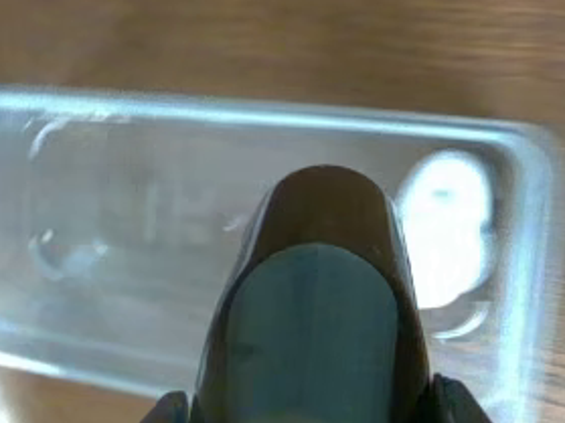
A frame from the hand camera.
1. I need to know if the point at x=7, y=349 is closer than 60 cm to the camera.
Yep
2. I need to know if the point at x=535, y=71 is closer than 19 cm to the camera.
Nope
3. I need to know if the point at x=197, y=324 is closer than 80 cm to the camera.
Yep
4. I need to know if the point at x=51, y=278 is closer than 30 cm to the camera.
Nope
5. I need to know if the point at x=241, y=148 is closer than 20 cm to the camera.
Nope
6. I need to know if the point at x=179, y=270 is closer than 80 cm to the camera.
Yep
